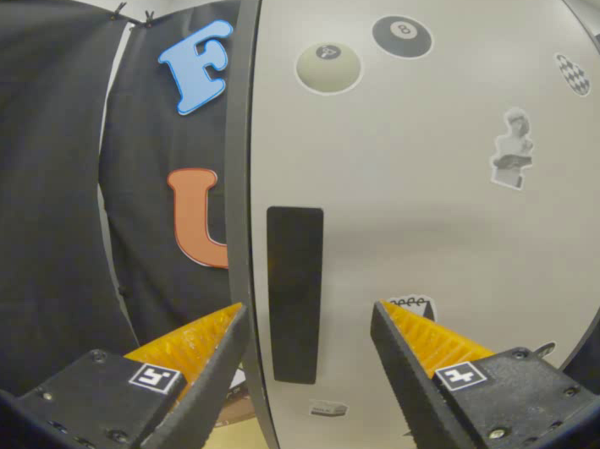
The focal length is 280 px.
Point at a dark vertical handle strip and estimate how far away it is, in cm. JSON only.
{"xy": [295, 293], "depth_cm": 18.0}
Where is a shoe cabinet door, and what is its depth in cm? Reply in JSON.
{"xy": [439, 232], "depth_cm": 17.0}
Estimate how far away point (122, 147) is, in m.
0.75
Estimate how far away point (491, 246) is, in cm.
16.5
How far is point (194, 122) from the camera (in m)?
0.76
